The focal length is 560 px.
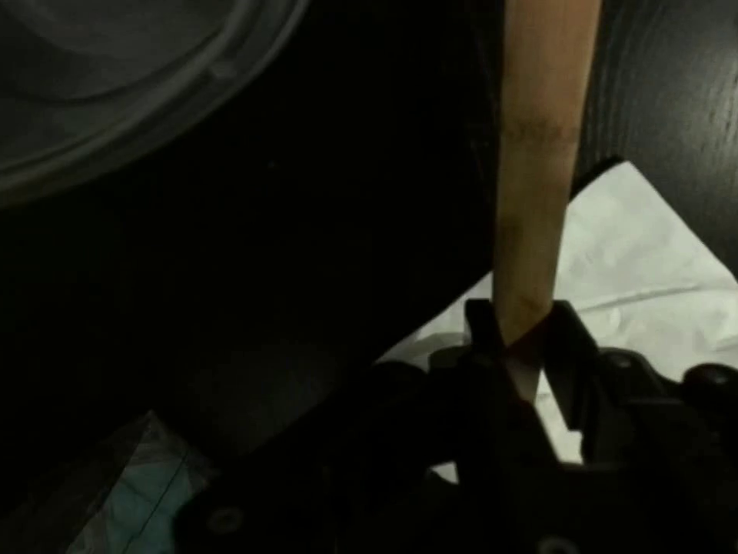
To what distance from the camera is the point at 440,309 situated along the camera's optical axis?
0.241 meters

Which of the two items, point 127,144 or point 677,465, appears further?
point 127,144

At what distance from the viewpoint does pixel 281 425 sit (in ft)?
0.950

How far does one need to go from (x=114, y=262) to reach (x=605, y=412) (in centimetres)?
21.8

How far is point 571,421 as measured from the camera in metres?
0.138

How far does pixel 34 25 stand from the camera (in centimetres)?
20.4

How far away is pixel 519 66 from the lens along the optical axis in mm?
114

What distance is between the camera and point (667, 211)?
0.203m

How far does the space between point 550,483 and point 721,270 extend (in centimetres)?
17.4

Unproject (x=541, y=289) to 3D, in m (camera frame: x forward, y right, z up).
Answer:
(0.147, 0.046, -0.003)

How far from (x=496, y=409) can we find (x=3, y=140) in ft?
0.569

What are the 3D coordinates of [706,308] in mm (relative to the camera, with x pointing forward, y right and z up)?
(216, 135, -12)

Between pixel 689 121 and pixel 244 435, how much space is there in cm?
24.7

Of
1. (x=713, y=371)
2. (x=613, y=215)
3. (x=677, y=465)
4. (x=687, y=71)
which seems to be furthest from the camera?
(x=613, y=215)

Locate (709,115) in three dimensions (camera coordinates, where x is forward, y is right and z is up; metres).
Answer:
(0.185, 0.117, 0.056)

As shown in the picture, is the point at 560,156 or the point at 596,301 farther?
the point at 596,301

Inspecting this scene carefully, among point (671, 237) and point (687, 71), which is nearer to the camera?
point (687, 71)

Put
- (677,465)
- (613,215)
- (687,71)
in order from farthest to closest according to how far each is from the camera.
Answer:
(613,215) → (687,71) → (677,465)

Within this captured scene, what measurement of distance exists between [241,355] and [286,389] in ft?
0.089

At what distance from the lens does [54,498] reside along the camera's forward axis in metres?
0.292

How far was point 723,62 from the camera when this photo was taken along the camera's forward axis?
0.582 ft

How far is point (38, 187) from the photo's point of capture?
140 millimetres

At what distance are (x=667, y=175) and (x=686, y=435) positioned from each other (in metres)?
0.137
